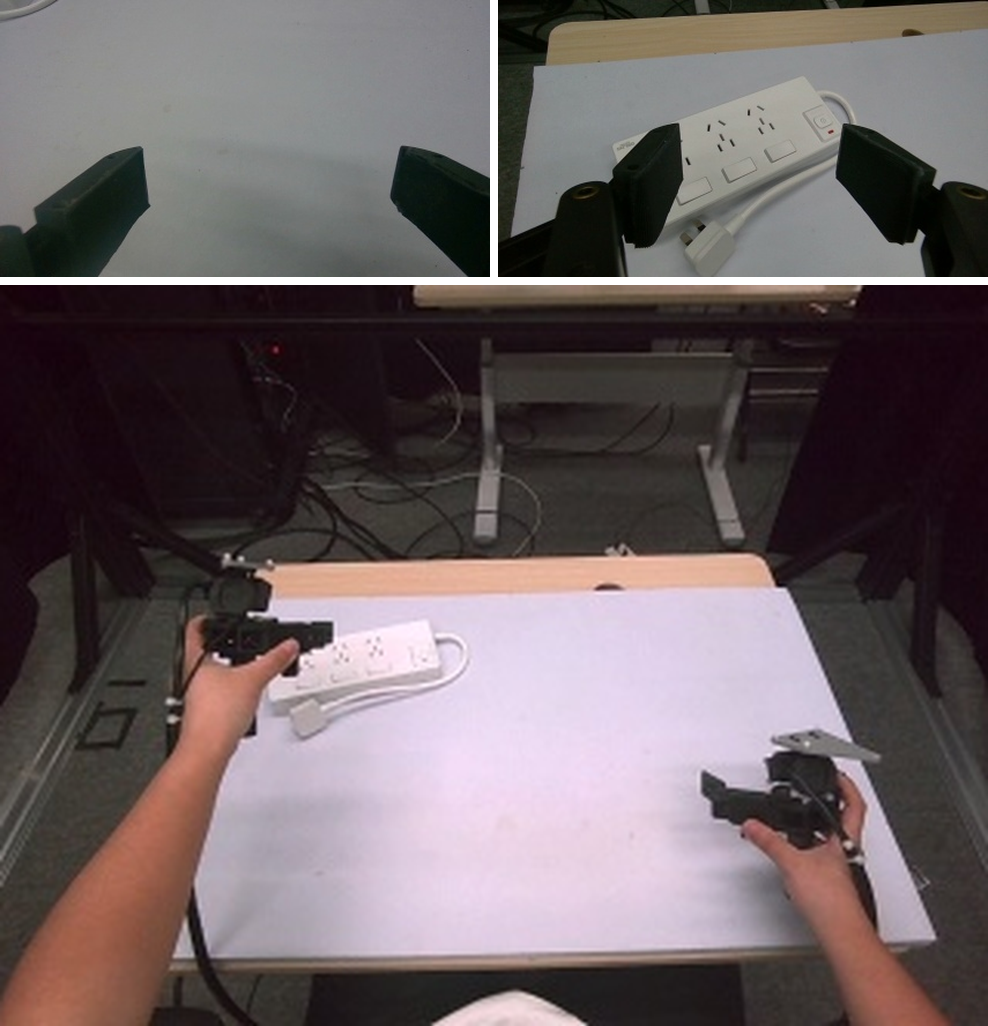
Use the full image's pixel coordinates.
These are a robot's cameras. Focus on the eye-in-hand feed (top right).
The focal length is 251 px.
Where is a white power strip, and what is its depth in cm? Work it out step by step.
Position in the image: (741, 150)
Edges: (722, 105), (758, 185)
Size in pixels = sqrt((758 - 722)^2 + (185 - 105)^2) = 88 px
Physical size: about 8.7 cm
Depth = focal length * physical size / size in pixels = 251 * 8.7 / 88 = 24.8 cm
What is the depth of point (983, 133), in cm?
30.8
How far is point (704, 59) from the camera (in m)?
0.309
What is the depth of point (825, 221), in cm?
23.6
